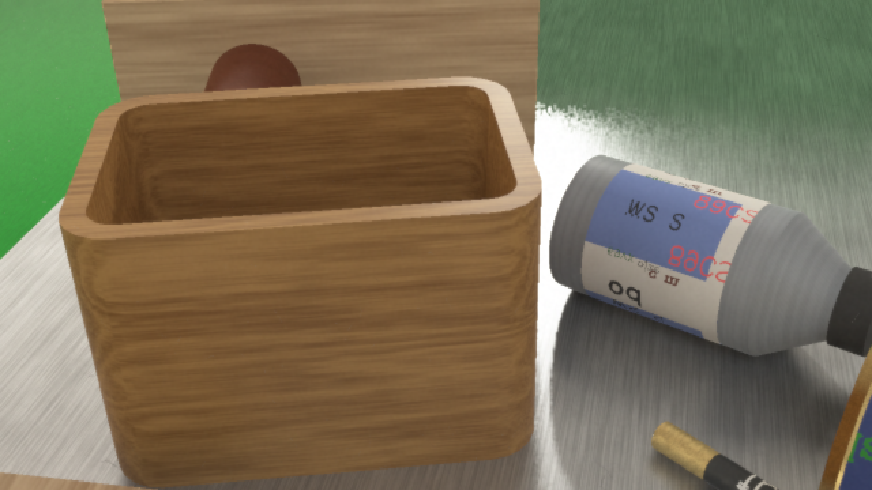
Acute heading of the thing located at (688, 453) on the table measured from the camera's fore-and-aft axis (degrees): 41
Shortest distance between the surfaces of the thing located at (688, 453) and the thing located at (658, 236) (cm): 4.5
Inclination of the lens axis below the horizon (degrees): 32
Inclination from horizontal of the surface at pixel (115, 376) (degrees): 89
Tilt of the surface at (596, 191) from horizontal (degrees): 29
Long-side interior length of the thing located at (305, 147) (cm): 12.9
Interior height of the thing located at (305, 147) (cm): 9.0
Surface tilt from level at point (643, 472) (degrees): 0
